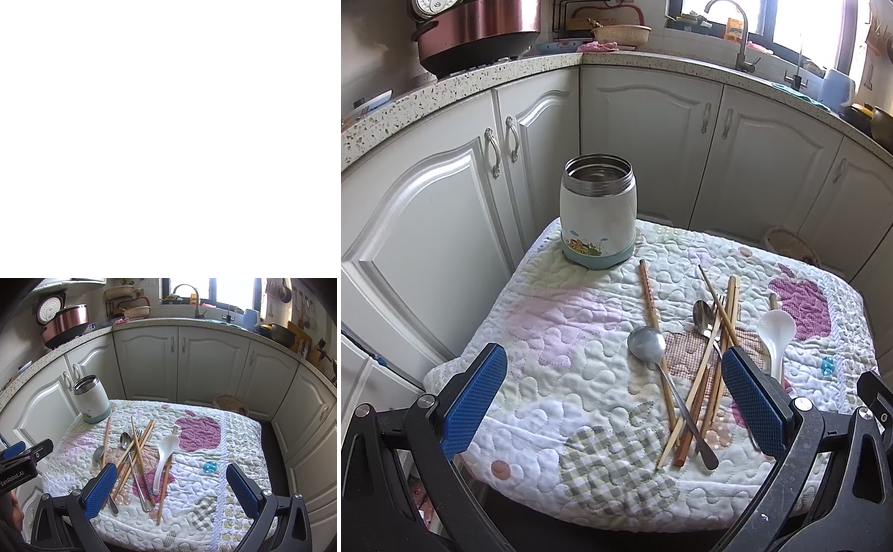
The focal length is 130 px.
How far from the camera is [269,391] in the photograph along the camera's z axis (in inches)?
30.28

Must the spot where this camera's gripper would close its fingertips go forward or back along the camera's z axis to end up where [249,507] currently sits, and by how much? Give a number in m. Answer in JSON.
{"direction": "back", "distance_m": 0.068}

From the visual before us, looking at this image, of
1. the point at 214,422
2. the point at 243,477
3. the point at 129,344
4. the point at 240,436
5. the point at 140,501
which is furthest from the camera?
the point at 129,344

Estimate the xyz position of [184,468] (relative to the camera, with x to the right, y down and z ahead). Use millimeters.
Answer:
(32, 89, 270)

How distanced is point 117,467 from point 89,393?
0.697ft

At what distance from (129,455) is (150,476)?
68 mm

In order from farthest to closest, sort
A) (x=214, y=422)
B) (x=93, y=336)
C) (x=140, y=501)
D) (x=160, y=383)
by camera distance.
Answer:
(x=160, y=383)
(x=93, y=336)
(x=214, y=422)
(x=140, y=501)

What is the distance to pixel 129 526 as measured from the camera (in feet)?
0.602

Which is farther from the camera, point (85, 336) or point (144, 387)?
point (144, 387)

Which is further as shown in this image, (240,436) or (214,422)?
(214,422)

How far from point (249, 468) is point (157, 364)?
0.834 m

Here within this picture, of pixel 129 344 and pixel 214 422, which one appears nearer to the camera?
pixel 214 422

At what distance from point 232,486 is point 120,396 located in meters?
1.073

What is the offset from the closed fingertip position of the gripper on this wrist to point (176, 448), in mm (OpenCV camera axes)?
(14, 10, 158)

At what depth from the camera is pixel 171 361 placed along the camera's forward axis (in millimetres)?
800

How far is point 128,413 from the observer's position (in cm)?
38.5

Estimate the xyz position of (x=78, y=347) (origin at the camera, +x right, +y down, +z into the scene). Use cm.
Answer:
(-45.8, -39.9, 43.8)

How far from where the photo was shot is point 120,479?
0.252 m

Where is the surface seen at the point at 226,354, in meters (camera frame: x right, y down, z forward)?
(0.361, -0.466, 0.680)

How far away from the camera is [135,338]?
0.695 m

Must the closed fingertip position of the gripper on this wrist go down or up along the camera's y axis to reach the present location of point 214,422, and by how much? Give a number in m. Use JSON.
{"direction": "up", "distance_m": 0.052}

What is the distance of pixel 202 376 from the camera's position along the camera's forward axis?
0.839 meters

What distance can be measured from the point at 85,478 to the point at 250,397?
3.617 feet

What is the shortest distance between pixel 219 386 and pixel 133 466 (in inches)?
33.12

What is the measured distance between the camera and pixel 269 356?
583 mm

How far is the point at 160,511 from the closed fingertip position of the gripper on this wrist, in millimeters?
145

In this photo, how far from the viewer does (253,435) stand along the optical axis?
331 mm
